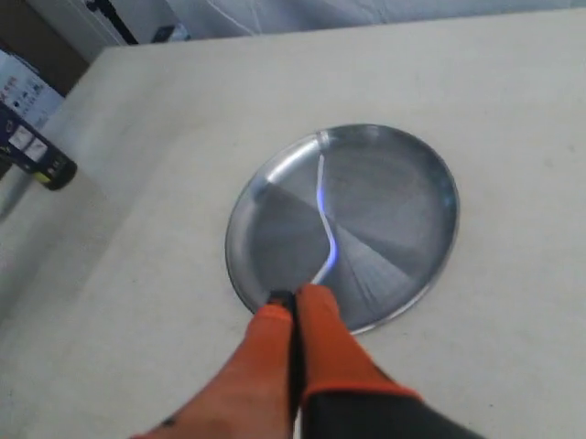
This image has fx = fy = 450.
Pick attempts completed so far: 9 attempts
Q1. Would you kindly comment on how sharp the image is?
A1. The image is somewhat soft, and the part closest to the camera is blurry.

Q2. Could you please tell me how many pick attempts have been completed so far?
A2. So far, 9 attempts have been completed.

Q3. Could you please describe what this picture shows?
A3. A round, silver-coloured metal plate with a thin, pale strip that looks bluish in places lies on a light surface, with orange and black gripper fingers reaching in from the bottom edge.

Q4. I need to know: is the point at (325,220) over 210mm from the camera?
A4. Yes.

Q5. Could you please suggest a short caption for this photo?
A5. Gripper reaching towards a metal plate

